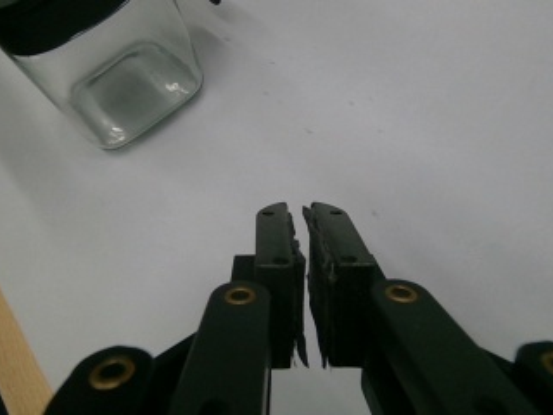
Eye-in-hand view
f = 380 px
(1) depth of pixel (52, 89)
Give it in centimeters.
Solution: Approx. 15.4cm
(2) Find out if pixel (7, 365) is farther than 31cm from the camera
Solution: No
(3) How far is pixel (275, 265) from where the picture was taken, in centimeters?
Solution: Approx. 7.3cm
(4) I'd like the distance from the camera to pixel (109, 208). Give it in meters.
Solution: Approx. 0.182m
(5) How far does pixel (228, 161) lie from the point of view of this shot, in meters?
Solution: Approx. 0.187m
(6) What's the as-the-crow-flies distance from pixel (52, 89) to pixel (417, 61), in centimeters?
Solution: Approx. 17.8cm
